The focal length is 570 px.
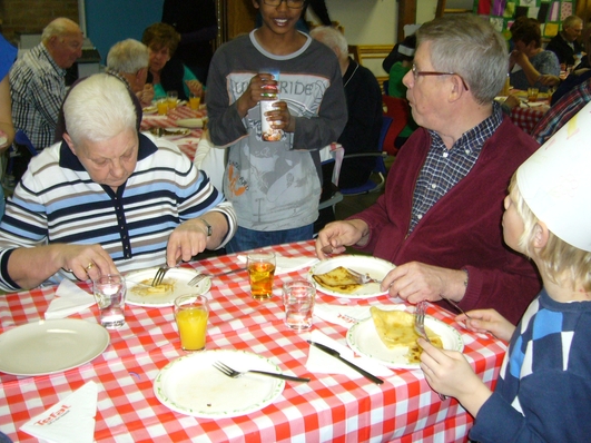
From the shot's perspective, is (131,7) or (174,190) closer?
(174,190)

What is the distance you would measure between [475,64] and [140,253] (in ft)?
4.42

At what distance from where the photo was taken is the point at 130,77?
5.15 meters

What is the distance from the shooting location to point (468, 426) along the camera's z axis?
59.8 inches

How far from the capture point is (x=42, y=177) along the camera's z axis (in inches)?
76.5

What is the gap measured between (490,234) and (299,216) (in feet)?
3.40

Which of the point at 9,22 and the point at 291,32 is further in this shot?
the point at 9,22

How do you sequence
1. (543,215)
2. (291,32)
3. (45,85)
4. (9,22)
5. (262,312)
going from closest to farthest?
1. (543,215)
2. (262,312)
3. (291,32)
4. (45,85)
5. (9,22)

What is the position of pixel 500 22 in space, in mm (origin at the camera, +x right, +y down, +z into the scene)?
(3629, -3522, 10156)

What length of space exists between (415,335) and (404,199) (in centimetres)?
76

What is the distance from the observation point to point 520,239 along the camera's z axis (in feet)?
4.47

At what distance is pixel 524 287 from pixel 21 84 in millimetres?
3740

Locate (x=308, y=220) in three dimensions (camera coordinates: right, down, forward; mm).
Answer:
(66, -3, 2814)

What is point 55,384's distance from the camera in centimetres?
132

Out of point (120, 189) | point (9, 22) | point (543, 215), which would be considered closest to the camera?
point (543, 215)

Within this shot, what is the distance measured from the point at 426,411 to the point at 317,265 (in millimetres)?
690

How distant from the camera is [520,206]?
1367 mm

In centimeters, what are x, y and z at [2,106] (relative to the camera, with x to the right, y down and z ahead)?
(-135, -53, 262)

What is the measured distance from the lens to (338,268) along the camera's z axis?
75.4 inches

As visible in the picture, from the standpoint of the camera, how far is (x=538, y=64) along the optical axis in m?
7.39

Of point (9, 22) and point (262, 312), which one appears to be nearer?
point (262, 312)

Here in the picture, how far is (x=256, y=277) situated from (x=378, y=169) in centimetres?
305

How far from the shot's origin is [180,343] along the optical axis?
1503mm
